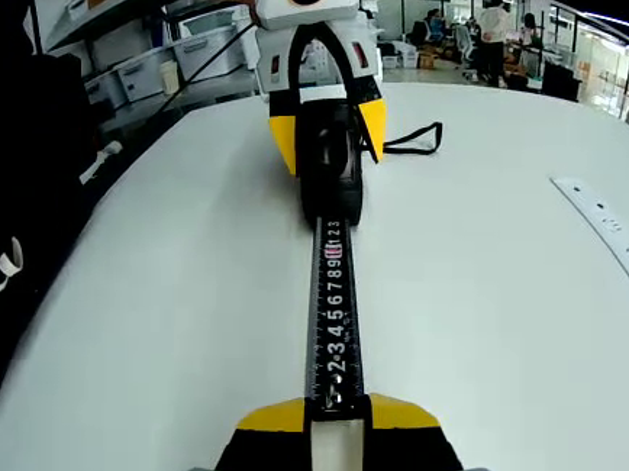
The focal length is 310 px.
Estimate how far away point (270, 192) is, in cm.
28.0
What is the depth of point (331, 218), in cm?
21.2
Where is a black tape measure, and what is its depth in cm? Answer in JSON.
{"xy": [334, 352], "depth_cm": 13.8}
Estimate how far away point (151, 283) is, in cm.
20.3
